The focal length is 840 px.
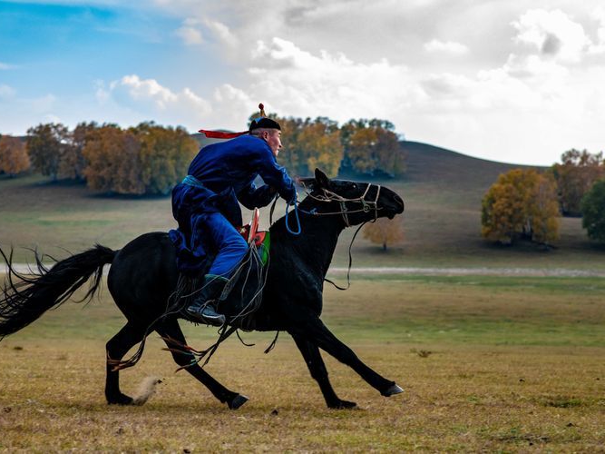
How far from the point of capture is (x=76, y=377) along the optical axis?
497 inches

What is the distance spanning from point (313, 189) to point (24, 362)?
8.05m

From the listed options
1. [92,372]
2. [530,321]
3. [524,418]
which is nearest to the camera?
[524,418]

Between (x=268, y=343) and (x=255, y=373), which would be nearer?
(x=255, y=373)

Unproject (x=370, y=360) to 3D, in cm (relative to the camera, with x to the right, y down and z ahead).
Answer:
(149, 290, 1843)

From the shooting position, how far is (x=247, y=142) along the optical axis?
930 centimetres

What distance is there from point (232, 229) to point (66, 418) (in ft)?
8.62

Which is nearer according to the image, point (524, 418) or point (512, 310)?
point (524, 418)

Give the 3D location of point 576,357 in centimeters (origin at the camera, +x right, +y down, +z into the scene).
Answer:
(669, 318, 2062)

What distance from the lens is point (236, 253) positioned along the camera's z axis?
9.15 m

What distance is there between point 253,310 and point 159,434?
7.21 feet

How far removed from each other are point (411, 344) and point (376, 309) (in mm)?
14742

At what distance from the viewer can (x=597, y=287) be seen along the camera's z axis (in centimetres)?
5980

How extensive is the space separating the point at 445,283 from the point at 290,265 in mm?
52737

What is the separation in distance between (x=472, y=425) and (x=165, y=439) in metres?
2.93

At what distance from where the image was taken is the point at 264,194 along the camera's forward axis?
9.86m

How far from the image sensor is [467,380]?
13.2 meters

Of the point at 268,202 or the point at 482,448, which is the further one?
the point at 268,202

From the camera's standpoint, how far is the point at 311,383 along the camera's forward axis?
486 inches

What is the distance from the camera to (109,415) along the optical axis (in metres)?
8.45

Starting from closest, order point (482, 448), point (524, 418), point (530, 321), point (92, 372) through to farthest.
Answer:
point (482, 448), point (524, 418), point (92, 372), point (530, 321)

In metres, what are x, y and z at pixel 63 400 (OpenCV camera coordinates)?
(-2.73, 1.98, 9.60)

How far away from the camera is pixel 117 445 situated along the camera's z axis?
21.9ft
